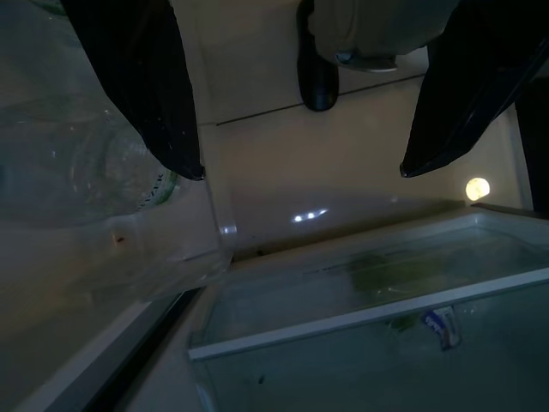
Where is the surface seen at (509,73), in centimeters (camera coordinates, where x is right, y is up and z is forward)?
(4.9, 2.9, 7.1)

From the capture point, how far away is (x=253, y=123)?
26.78 inches

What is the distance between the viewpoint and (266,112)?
0.69 m

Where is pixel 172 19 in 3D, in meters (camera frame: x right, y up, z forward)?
(-0.025, 0.047, 0.082)

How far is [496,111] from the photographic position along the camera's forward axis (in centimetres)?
7.8

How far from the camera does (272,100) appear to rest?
68.2cm

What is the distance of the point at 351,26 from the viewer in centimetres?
29.5

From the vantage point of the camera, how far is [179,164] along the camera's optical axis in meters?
0.09

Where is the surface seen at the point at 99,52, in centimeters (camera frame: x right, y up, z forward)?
(-3.5, 3.2, 6.7)

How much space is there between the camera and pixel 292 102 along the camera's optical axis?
2.244ft

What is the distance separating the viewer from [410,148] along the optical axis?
0.11m

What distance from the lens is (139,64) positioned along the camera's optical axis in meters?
0.07
